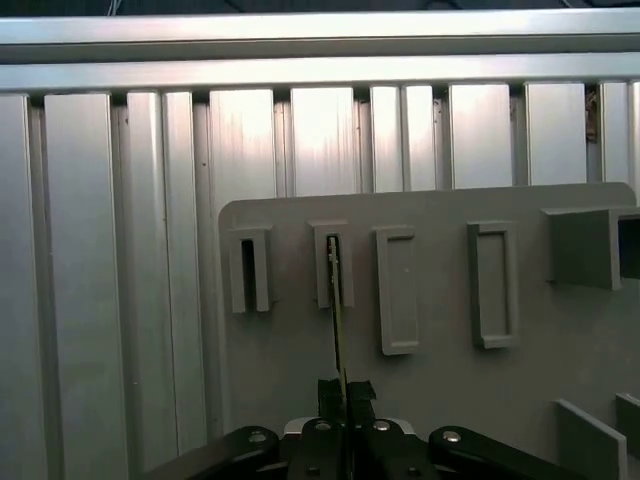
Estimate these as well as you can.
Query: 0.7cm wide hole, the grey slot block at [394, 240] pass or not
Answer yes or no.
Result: no
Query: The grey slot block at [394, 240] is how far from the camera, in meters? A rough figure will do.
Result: 0.18m
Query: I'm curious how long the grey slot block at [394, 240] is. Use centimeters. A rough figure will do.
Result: 6cm
